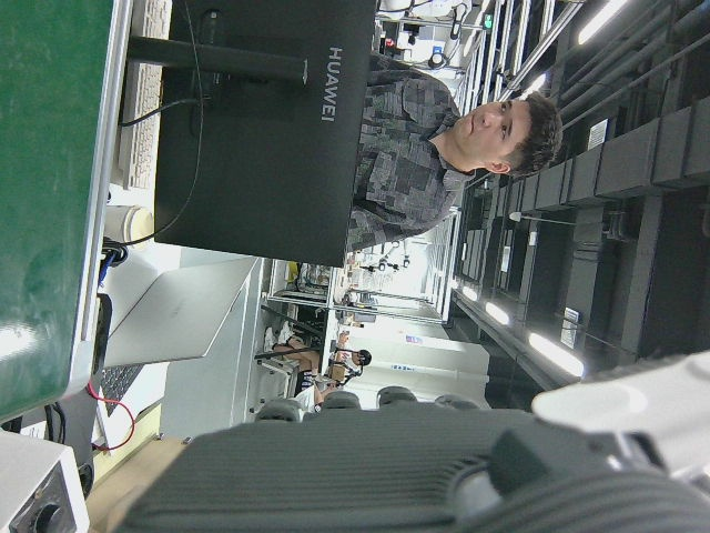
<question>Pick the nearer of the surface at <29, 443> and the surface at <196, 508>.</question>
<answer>The surface at <196, 508></answer>
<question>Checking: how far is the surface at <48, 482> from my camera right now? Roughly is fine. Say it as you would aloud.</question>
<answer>Forty centimetres</answer>
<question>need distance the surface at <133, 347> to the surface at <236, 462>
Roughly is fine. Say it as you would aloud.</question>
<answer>Eighty-three centimetres</answer>
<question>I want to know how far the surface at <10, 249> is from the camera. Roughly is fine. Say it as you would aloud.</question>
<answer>Twenty-eight centimetres</answer>
